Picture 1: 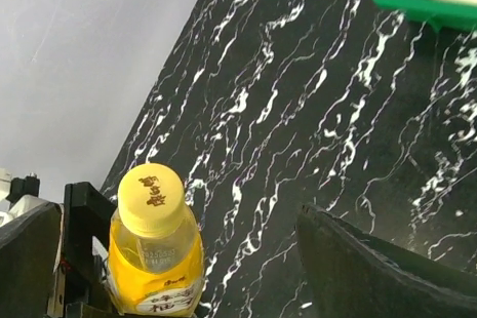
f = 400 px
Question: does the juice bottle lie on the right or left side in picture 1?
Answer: left

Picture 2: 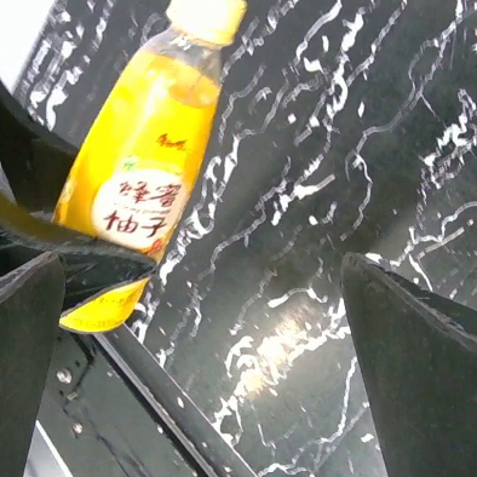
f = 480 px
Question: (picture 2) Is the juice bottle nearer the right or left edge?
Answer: left

